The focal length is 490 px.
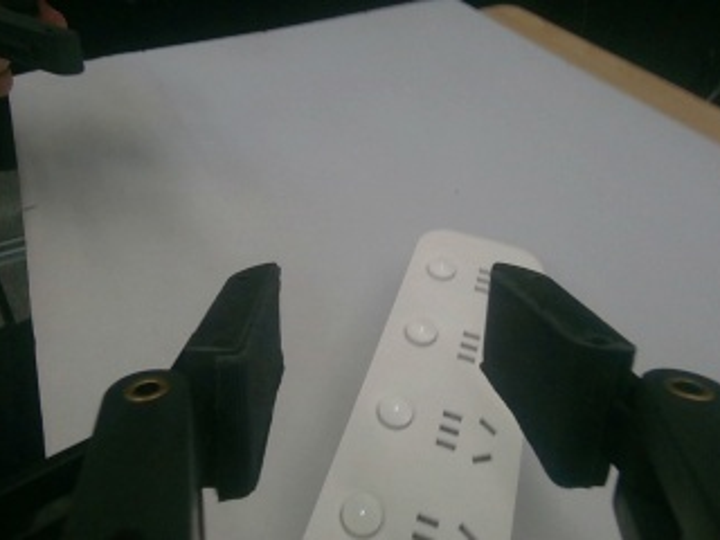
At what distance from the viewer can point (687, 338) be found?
0.279 m

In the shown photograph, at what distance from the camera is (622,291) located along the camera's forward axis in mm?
300

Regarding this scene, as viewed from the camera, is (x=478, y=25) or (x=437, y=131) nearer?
(x=437, y=131)

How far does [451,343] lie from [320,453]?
77mm

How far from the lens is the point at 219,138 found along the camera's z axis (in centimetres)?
38.2

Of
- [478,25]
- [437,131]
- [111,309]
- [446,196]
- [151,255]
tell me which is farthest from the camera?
[478,25]

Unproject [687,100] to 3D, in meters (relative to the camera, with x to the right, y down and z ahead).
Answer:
(0.308, -0.161, 0.478)

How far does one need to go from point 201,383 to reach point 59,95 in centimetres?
45.4

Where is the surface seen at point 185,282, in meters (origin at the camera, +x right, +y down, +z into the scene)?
(-0.102, 0.007, 0.280)

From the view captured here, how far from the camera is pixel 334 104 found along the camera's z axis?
0.429m

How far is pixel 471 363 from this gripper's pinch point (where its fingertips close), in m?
0.122

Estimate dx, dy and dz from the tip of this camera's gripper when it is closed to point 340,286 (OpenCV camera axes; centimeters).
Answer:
(-1.3, 0.3, 17.4)

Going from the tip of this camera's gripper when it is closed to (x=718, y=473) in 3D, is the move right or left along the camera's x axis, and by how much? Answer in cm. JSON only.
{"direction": "right", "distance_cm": 3.7}

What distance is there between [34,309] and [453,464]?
232mm

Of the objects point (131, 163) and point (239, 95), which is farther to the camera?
point (239, 95)

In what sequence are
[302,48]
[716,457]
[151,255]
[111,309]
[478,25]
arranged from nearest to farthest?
[716,457], [111,309], [151,255], [302,48], [478,25]

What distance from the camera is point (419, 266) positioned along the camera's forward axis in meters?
0.257

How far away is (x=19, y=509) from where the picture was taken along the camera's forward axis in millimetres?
57

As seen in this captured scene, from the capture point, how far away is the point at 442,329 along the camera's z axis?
9.07 inches

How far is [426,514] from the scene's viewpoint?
0.175 metres

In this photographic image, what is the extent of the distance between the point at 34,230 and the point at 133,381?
0.967 ft

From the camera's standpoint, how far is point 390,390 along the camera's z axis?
20.8 centimetres

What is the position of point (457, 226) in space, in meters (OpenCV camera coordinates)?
(0.064, -0.029, 0.330)

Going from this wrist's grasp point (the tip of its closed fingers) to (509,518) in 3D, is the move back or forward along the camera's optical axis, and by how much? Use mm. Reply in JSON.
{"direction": "forward", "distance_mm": 63}

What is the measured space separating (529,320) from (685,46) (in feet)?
6.551

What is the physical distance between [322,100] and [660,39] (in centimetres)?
168.2
